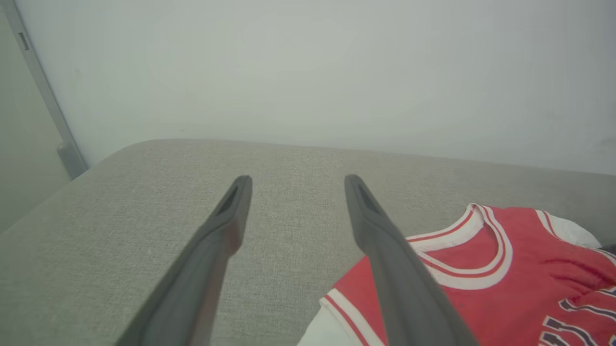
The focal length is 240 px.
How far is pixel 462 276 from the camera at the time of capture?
0.698ft

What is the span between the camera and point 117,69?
1.770ft

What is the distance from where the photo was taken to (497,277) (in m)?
0.209

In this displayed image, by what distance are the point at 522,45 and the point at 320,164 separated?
1.658ft

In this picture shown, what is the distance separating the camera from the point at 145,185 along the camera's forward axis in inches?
12.24

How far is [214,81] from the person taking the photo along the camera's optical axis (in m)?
0.544

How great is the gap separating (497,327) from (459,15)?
52.8 centimetres

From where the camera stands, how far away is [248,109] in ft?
1.887

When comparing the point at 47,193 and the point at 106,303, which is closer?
the point at 106,303

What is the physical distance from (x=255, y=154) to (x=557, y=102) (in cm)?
70.2

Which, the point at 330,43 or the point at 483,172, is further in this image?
the point at 330,43

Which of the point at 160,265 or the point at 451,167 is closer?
the point at 160,265

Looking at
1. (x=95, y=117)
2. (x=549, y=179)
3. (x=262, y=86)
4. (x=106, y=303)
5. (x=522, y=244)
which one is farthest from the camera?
(x=95, y=117)

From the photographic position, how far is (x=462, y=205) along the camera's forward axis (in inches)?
11.96

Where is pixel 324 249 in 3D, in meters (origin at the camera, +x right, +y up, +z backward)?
(0.018, -0.084, -0.235)

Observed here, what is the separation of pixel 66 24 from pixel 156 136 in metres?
0.303

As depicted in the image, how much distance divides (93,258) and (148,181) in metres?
0.124

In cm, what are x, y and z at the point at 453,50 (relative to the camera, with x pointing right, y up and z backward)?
(30.9, 24.0, -48.2)

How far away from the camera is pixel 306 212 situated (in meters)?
0.279

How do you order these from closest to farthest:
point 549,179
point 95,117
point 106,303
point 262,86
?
1. point 106,303
2. point 549,179
3. point 262,86
4. point 95,117

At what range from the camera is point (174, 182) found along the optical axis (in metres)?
0.319

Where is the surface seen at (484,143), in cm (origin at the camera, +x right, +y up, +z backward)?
(45.6, 5.6, -58.9)

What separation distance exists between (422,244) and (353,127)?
384 mm
